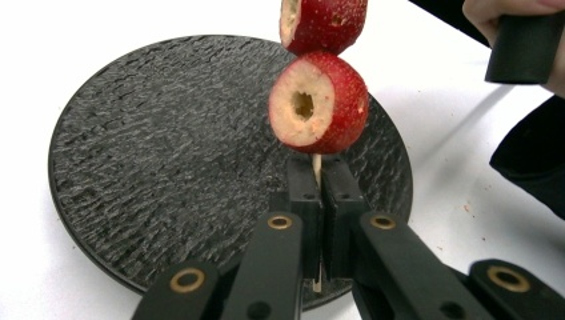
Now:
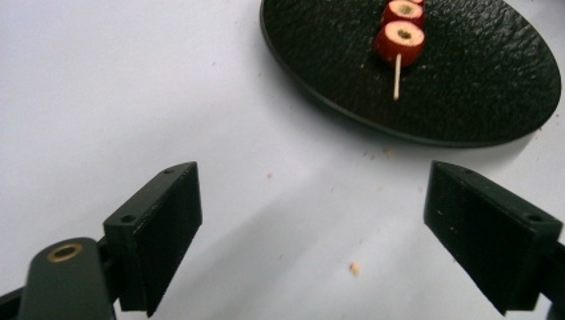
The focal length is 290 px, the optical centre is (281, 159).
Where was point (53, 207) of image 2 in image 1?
out of view
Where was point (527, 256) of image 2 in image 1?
on the gripper
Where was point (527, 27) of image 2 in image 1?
[392, 132]
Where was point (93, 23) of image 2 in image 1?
out of view
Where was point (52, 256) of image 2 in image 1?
on the gripper
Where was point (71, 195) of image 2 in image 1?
out of view
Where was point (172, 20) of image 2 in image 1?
out of view
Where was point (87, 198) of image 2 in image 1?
out of view
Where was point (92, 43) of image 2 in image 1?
out of view
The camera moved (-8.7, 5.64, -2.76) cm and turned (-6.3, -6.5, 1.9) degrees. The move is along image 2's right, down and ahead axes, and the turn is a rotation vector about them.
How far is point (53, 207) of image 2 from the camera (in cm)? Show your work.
Match in image 1: out of view, so can't triangulate
Depth ~ 13.3 cm
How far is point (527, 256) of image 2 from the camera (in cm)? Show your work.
Match in image 1: it moves with the camera, so can't triangulate
Depth ~ 6.1 cm
